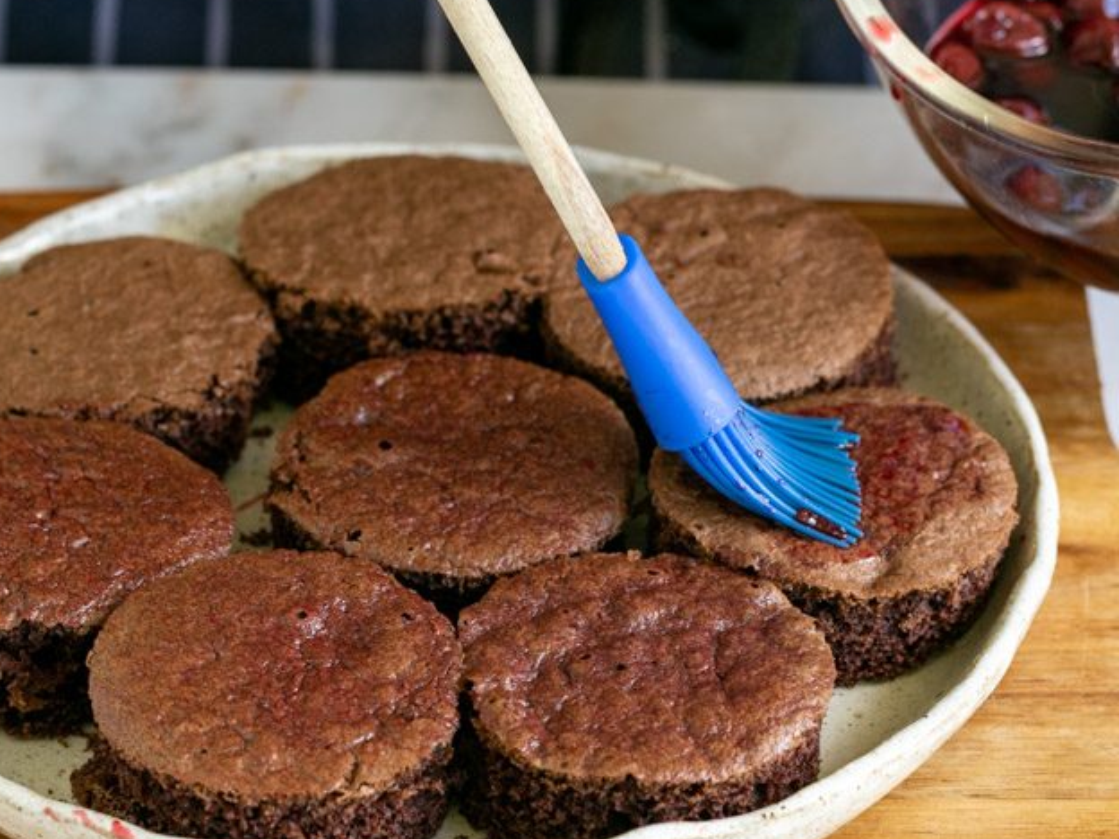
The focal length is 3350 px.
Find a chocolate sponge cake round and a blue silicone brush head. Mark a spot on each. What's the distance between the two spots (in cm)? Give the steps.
Chocolate sponge cake round: pixel (275, 709), depth ≈ 64.9 cm
Blue silicone brush head: pixel (721, 416), depth ≈ 69.1 cm
Offset in the image plane ≈ 10.6 cm
Depth offset = 69.1 - 64.9 = 4.2 cm
Distance = √(offset in the image plane² + depth offset²) = √(10.6² + 4.2²) = 11.4 cm
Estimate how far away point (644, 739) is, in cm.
64.4
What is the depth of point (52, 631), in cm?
67.9
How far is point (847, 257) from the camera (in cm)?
77.0
